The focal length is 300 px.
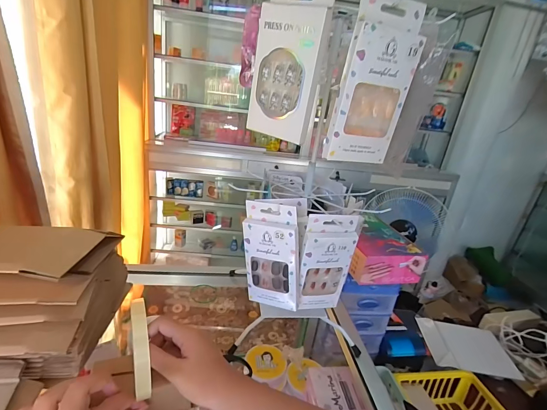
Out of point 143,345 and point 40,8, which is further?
point 40,8

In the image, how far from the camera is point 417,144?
2.285 meters

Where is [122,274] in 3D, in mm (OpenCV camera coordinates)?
(-263, 120, 516)

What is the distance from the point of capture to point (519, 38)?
1920mm

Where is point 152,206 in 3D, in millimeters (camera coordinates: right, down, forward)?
(-831, 14, 2060)

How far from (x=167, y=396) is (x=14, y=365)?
0.176 meters

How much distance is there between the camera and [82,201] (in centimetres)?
107.5

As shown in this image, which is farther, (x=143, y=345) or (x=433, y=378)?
(x=433, y=378)

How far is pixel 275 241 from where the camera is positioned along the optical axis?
0.365m

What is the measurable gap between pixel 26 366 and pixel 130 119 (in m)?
1.231

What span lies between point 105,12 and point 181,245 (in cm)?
131.1

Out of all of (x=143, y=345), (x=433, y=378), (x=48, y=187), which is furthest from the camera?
(x=48, y=187)

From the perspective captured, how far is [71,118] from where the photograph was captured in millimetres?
964

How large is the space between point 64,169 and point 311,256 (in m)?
1.000

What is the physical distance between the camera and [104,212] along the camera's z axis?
1.192m

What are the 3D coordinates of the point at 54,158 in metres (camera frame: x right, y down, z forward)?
(-0.729, -0.153, 0.997)

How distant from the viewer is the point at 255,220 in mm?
375

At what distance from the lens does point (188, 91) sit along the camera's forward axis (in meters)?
1.887

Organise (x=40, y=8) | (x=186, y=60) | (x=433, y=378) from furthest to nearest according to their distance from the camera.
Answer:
(x=186, y=60) > (x=40, y=8) > (x=433, y=378)

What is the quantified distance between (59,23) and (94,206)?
589 mm

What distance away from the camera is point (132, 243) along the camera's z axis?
157.5 cm

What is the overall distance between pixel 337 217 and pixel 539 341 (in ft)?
2.516

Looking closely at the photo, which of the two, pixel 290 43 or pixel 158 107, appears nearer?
pixel 290 43
